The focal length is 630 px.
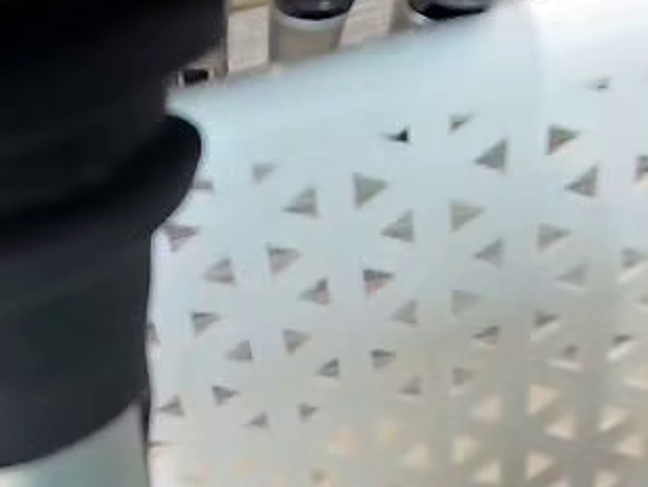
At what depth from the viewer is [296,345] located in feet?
0.38

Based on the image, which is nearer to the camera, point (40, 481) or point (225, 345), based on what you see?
point (40, 481)

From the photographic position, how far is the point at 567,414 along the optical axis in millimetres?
136

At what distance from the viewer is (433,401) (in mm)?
128

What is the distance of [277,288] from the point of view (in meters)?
0.11

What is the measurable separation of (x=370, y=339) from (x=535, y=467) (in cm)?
5.0

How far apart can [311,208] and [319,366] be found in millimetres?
32

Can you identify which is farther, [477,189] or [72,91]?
[477,189]

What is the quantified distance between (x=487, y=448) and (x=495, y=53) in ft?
0.26

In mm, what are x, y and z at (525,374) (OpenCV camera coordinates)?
(38, 25, 130)

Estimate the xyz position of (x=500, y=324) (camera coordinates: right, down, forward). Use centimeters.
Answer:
(3.2, 1.5, 12.4)

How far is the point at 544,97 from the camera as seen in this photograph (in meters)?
0.10

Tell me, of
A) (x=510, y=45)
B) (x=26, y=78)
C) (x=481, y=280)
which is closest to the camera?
(x=26, y=78)

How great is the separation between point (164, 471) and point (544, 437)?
7.7cm

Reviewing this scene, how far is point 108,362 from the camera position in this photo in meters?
0.06

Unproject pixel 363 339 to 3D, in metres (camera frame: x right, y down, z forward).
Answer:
(0.007, 0.017, 0.119)

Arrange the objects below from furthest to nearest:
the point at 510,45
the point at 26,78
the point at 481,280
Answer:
the point at 481,280 → the point at 510,45 → the point at 26,78

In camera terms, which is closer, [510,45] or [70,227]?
[70,227]

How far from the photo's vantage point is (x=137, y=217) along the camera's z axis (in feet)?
0.18

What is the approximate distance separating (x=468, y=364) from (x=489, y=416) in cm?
1.4

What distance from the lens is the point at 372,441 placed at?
0.13 m

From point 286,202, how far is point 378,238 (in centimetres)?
1.8

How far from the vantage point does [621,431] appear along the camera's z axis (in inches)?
5.52
